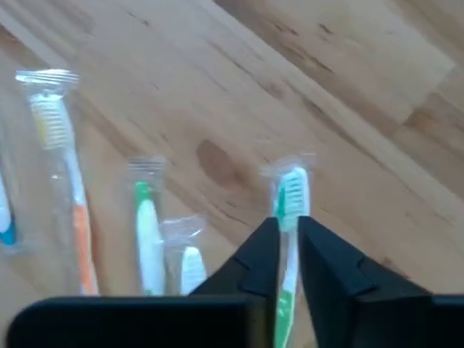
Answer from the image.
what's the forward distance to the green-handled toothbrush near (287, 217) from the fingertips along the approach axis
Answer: 47 millimetres from the fingertips.
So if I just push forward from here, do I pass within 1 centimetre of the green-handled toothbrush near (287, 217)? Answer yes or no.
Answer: No.
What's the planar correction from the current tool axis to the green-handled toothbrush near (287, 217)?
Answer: Shift 2 millimetres to the right and 22 millimetres down.
